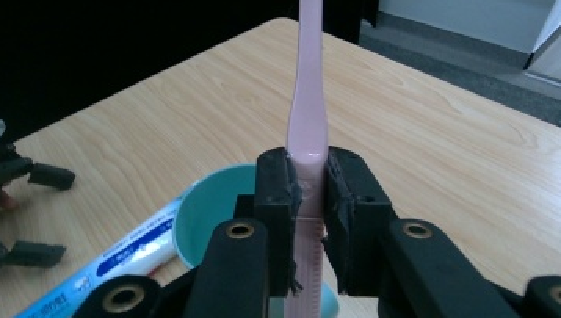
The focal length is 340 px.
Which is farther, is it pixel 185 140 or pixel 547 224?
pixel 185 140

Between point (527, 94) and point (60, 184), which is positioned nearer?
point (60, 184)

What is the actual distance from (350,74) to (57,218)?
1.300ft

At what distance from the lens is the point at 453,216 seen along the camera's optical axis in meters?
0.307

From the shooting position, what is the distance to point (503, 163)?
0.343 m

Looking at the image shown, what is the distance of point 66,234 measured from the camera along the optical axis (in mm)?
338

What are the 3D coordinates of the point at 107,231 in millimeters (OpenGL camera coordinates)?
(-171, -71, -335)

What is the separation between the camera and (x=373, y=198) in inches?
2.97

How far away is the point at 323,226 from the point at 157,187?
0.310 metres

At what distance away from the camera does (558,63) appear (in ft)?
4.621

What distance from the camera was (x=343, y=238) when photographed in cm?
7.8

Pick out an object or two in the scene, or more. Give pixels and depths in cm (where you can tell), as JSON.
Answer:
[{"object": "pink handle", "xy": [307, 93]}, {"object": "mug", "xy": [207, 207], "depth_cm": 24.1}]

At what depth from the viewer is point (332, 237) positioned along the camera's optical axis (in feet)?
0.279

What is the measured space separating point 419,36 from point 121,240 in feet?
5.462

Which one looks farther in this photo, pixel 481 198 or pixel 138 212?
pixel 138 212

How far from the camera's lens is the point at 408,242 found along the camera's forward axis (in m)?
0.067

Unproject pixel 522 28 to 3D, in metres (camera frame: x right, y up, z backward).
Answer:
(0.945, 0.509, -1.326)

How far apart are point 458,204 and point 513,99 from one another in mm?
1271
